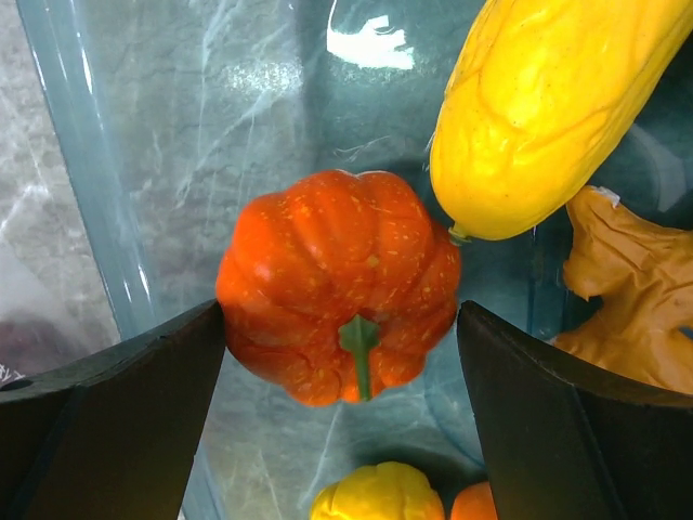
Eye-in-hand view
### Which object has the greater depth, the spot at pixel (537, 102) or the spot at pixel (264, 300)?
The spot at pixel (264, 300).

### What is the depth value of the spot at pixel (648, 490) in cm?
5.6cm.

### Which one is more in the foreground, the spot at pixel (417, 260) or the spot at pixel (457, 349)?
The spot at pixel (417, 260).

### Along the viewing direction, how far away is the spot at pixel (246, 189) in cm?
19.3cm.

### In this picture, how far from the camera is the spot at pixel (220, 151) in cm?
19.1cm.

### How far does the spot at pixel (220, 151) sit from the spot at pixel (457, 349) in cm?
13.8cm.

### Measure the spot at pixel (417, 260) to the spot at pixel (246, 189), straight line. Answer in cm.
10.3cm.

